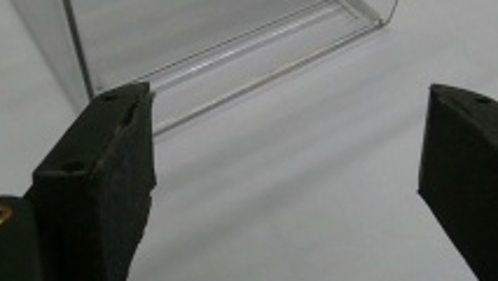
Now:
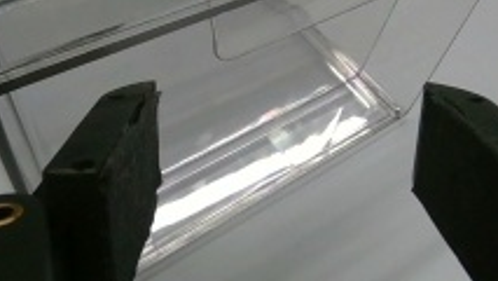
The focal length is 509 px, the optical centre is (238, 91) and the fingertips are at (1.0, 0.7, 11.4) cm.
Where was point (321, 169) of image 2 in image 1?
[312, 63]
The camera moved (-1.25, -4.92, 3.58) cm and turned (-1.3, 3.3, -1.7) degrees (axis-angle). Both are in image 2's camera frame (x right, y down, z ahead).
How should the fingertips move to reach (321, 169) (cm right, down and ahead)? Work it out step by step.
Same point in image 1: (312, 63)
Lens distortion: small
Without the rotation = (312, 63) rotated by (1.3, -3.3, 1.7) degrees = (283, 53)
Shift in y = 53 - 169 = -116 px
Pixels from centre = 53 - 91 = -38 px
Depth = (focal length * move down - pixels from centre * move ahead) / shift = (509 * (-4.92) - (-38) * 3.58) / (-116) = (-2504.28 - (-136.04)) / (-116) = -2368.24 / (-116) = 20.4 cm
Right of the camera = (x - centre x) * depth / focal length = (321 - 238) * 20.4 / 509 = 3.3 cm
Down from the camera = (y - centre y) * depth / focal length = (169 - 91) * 20.4 / 509 = 3.1 cm
From the fingertips = (right, down, depth) - fingertips = (3.3, 3.1, 20.4) - (1.0, 0.7, 11.4) = (2.3, 2.4, 9.0) cm
Is that point where the fingertips would close? no
